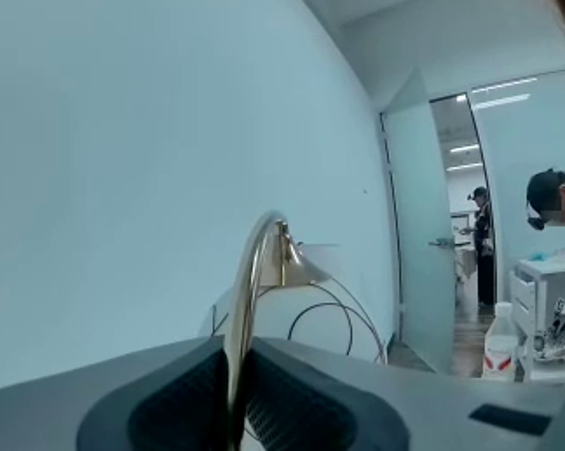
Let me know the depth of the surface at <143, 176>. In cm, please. 41.9 centimetres
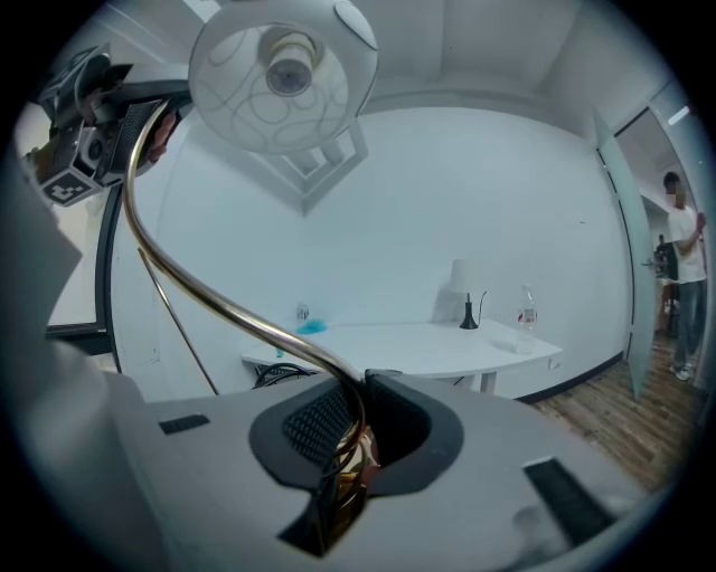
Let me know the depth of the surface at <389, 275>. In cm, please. 104.2 centimetres
